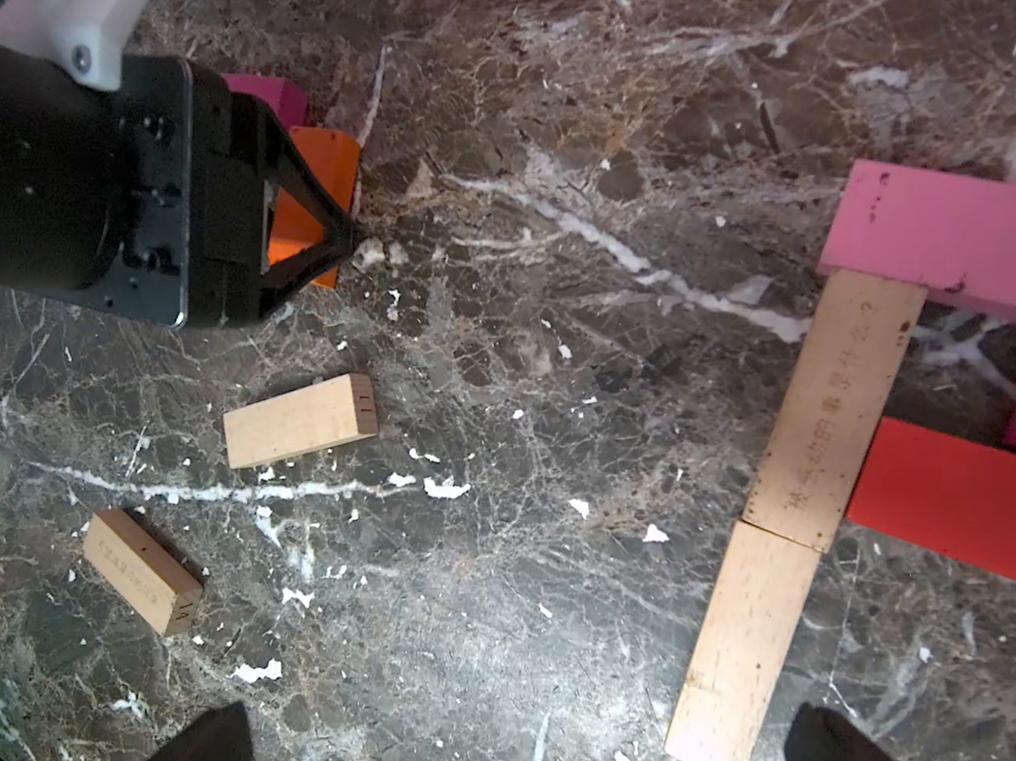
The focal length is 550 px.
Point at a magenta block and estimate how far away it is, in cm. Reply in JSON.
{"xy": [293, 103], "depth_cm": 25.1}
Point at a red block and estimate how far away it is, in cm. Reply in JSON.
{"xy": [1009, 513], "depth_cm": 14.4}
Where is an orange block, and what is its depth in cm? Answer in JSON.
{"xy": [331, 154], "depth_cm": 23.7}
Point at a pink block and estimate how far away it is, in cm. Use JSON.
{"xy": [999, 247], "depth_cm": 14.6}
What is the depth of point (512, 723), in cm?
21.6
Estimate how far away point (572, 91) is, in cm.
20.8
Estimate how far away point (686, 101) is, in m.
0.191
